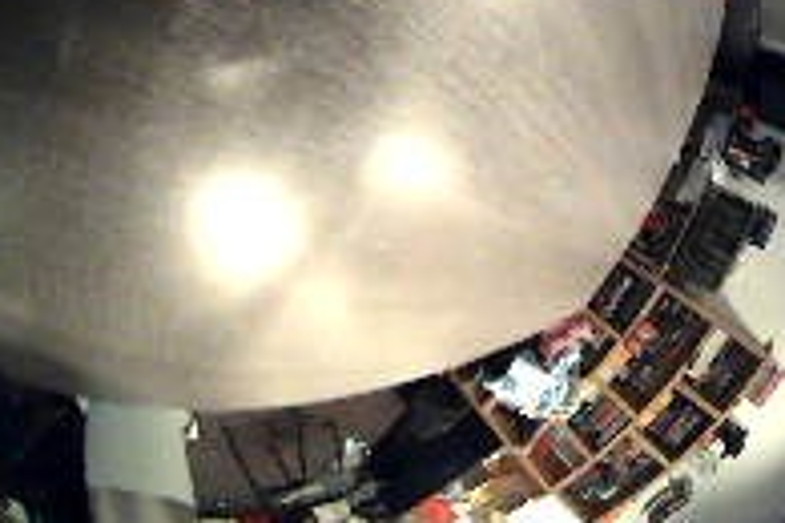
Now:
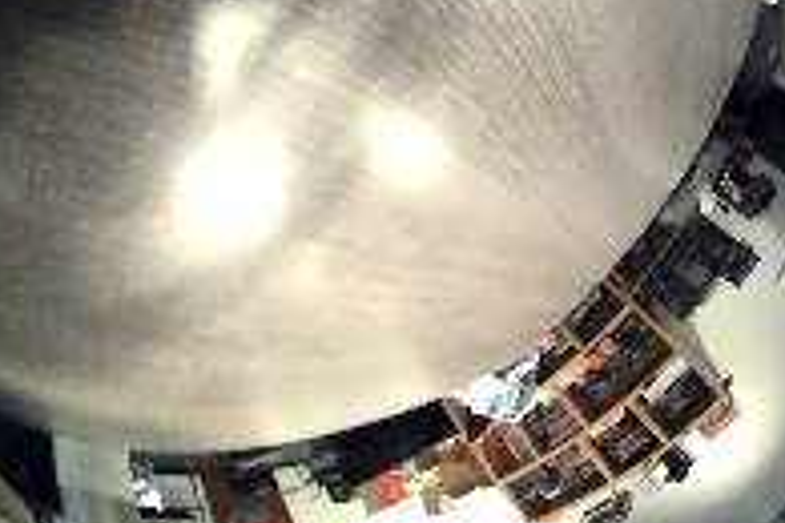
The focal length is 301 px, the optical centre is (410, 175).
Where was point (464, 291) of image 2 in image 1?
[569, 141]
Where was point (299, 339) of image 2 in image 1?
[467, 149]
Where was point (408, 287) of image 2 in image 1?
[540, 109]
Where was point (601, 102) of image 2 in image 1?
out of view
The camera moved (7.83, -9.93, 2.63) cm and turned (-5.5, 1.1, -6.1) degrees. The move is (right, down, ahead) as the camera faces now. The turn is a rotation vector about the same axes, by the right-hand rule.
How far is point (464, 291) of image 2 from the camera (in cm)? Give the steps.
Match in image 1: (569, 141)
Lens distortion: too large to triangulate
Depth by eye ≈ 16.9 cm
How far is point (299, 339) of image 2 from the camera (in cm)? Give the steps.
Match in image 1: (467, 149)
Lens distortion: too large to triangulate
Depth by eye ≈ 12.2 cm
